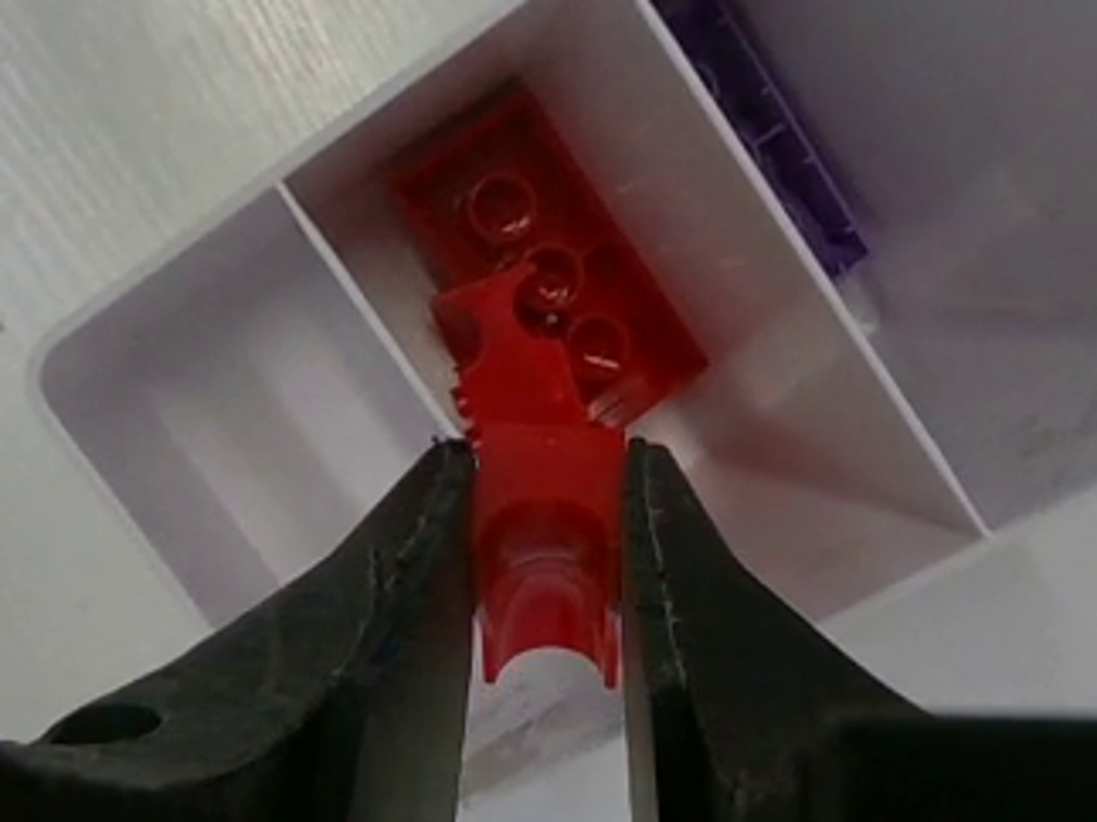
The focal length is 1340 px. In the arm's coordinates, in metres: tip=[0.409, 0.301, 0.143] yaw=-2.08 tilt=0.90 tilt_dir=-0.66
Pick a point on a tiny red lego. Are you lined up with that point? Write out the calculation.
Tiny red lego: pixel (545, 585)
Where the gripper would land if lowered vertically: (547, 471)
Error right in the image: about -0.002 m
Error up in the image: about -0.009 m
Image right, in the arm's axes = (cos(yaw), sin(yaw)) = (cos(-2.08), sin(-2.08)) = (-0.487, -0.873)
Image up, in the arm's axes = (-sin(yaw), cos(yaw)) = (0.873, -0.487)
Move = error right * image right + error up * image up = -0.002 * (-0.487, -0.873) + (-0.009) * (0.873, -0.487) = (-0.007, 0.006) m
Target = tip + move = (0.409, 0.301) + (-0.007, 0.006) = (0.402, 0.307) m
Distance to move = sqrt((-0.007)^2 + 0.006^2) = 0.009 m
Lined up (within 0.02 m)? 0.009 < 0.02, so yes
